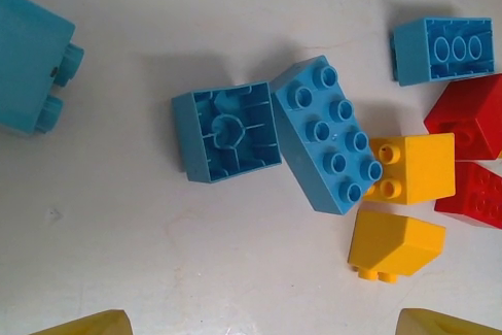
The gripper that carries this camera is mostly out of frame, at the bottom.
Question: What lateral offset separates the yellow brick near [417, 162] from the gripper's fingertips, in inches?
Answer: Right: 2.8 in.

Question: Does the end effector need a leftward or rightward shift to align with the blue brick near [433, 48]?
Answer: Right.

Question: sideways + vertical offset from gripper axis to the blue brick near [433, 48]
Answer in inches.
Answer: Right: 3.4 in; up: 1.7 in.

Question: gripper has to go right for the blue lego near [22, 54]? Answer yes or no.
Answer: No.

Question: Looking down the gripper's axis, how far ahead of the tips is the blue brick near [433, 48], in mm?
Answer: 145 mm.

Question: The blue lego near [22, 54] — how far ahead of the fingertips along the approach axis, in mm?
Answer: 34 mm.

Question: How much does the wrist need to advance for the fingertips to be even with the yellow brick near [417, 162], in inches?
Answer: 4.0 in.

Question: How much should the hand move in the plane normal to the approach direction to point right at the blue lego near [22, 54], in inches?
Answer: Left: 2.4 in; up: 2.2 in.

